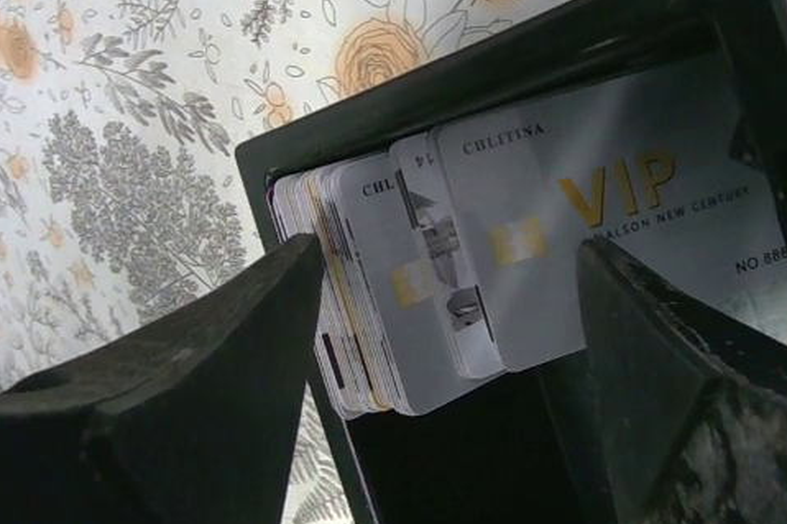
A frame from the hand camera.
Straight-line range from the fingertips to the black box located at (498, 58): 4.1 centimetres.
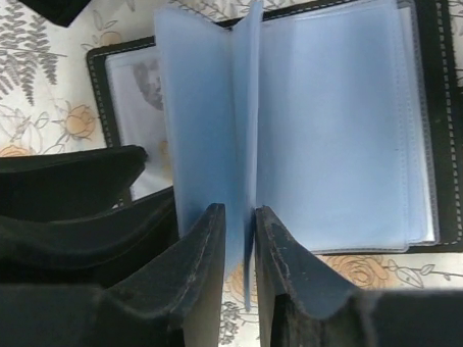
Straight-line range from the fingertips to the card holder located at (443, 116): 8.5 centimetres.
